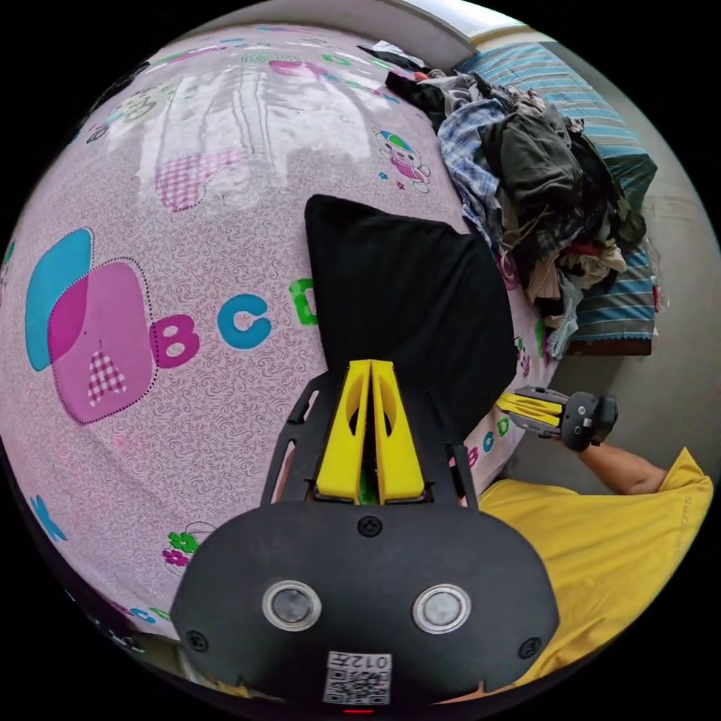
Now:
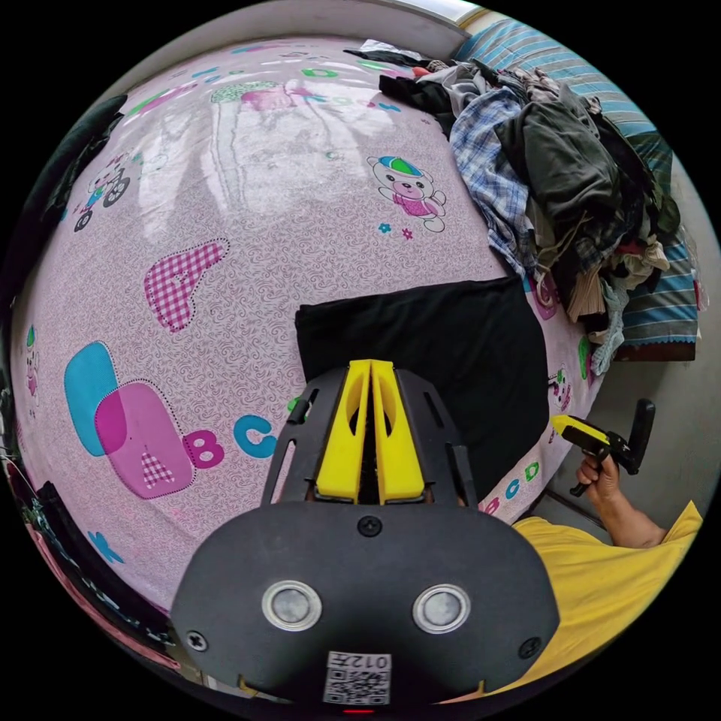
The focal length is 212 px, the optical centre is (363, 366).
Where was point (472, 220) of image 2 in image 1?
[450, 194]
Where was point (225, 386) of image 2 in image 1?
[221, 264]
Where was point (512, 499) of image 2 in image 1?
[489, 453]
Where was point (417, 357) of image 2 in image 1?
[411, 267]
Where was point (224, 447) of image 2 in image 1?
[202, 337]
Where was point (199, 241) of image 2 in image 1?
[223, 146]
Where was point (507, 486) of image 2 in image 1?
[483, 437]
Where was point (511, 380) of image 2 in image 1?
[485, 319]
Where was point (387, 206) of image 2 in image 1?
[386, 163]
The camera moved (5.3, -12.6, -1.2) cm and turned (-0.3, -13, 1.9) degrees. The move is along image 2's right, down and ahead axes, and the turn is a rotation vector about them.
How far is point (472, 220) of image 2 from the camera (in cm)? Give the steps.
Match in image 1: (450, 194)
Lens distortion: too large to triangulate
Estimated depth ≈ 33.9 cm
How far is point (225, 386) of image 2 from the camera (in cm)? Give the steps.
Match in image 1: (221, 264)
Lens distortion: too large to triangulate
Estimated depth ≈ 21.7 cm
